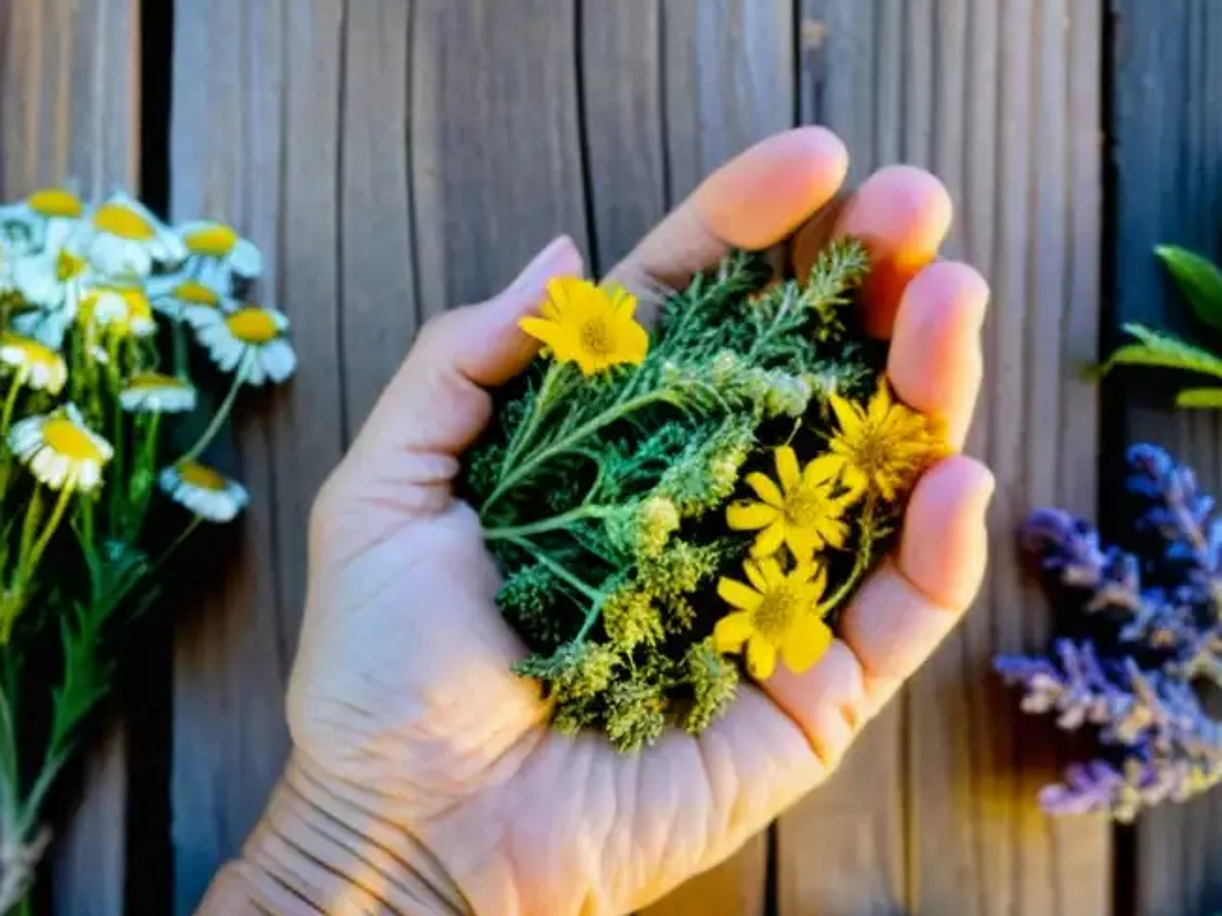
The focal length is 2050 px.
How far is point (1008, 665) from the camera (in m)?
0.40
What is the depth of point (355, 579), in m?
0.36
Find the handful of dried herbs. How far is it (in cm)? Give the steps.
Pixel: (691, 487)
Endpoints: (549, 699), (856, 241)
Size in the image = √((856 − 549)² + (699 − 241)²) = 551 px
Actual size ≈ 9.2 cm
Depth = focal length × actual size / size in the image = 2050 × 9.2 / 551 = 34.2 cm
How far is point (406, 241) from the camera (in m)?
0.41
